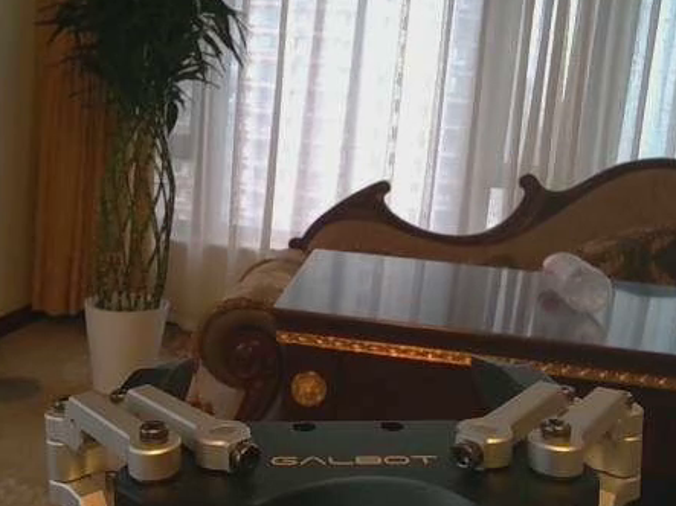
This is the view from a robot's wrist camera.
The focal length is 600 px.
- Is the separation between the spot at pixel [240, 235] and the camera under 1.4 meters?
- no
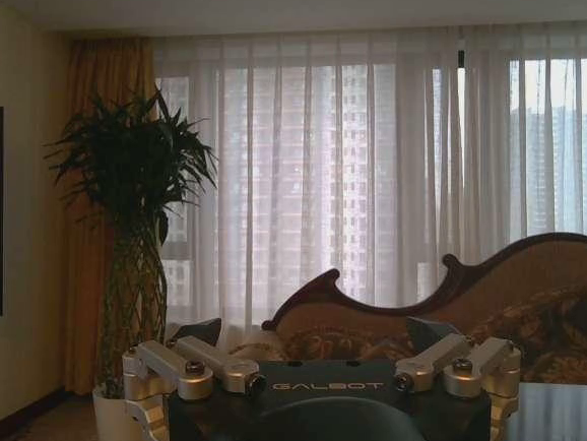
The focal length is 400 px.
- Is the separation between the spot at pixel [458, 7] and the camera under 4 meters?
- yes
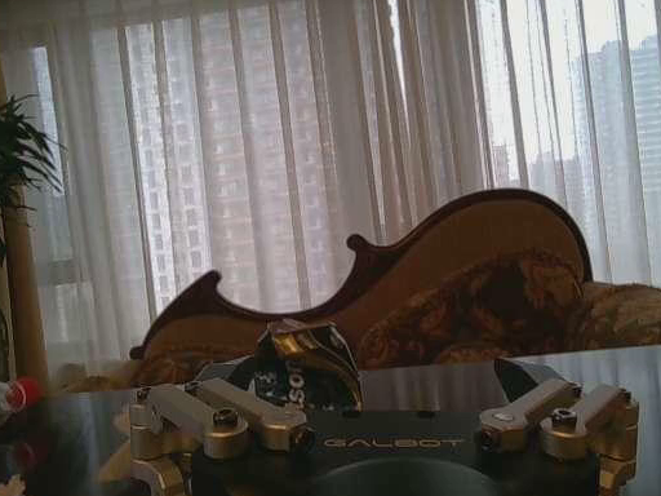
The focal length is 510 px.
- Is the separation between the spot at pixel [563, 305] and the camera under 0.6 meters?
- no
